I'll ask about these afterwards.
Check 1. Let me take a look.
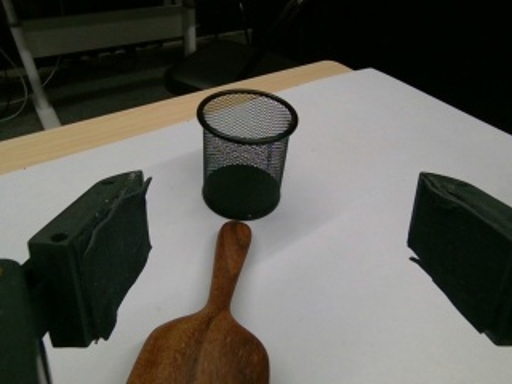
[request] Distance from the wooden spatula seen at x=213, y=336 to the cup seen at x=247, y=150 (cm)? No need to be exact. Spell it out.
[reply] fifteen centimetres
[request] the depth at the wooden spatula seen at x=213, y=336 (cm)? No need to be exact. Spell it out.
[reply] twenty-two centimetres
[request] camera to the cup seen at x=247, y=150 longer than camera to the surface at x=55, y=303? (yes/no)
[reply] yes
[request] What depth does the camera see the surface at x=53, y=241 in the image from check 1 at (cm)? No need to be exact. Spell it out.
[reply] seven centimetres
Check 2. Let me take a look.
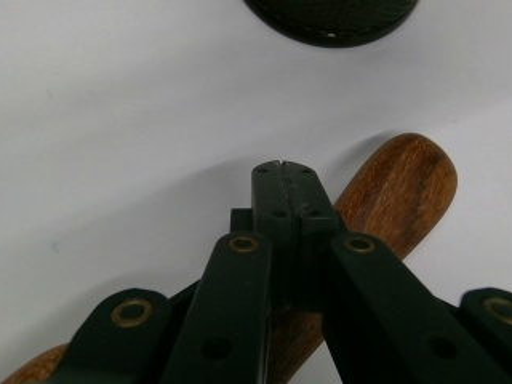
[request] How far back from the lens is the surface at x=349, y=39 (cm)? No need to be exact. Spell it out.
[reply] thirteen centimetres
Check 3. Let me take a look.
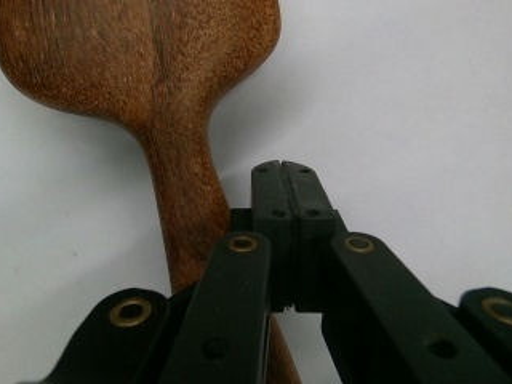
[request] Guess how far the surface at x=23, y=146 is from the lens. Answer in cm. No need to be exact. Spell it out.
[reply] twelve centimetres
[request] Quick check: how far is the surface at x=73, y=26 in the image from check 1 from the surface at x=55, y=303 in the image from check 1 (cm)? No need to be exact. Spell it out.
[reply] one hundred sixty-nine centimetres
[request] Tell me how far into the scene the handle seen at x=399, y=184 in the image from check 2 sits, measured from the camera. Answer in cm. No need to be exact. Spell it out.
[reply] ten centimetres
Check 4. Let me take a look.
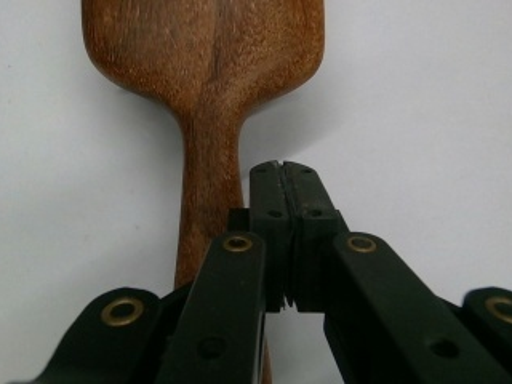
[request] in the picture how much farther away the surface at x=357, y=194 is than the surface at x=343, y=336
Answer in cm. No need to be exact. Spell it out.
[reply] seven centimetres
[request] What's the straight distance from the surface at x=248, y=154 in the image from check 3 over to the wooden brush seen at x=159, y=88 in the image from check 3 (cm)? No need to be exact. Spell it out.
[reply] four centimetres
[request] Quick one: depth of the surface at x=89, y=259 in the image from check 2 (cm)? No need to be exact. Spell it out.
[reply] eleven centimetres
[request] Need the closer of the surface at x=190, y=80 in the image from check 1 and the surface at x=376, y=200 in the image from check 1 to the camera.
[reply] the surface at x=376, y=200 in the image from check 1
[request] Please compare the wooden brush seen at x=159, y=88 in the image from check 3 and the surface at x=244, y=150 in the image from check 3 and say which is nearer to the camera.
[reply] the wooden brush seen at x=159, y=88 in the image from check 3
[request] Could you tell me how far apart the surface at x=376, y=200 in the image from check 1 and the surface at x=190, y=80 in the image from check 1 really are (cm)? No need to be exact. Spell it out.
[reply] eighty-one centimetres
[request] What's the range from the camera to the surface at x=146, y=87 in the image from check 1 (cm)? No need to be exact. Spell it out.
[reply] one hundred eighty-seven centimetres
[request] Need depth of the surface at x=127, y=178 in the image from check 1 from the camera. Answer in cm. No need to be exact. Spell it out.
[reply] nine centimetres
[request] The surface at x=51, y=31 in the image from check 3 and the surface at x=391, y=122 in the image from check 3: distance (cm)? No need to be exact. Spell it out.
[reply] eleven centimetres
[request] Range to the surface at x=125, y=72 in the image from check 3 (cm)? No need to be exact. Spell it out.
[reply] nine centimetres
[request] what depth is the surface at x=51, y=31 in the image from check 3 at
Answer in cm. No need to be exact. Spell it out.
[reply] eight centimetres
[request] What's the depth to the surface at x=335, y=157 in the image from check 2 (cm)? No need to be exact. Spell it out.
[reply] thirteen centimetres
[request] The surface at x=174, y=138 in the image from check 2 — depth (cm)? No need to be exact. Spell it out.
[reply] twelve centimetres
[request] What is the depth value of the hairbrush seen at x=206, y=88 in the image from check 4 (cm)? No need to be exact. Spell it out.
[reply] eleven centimetres
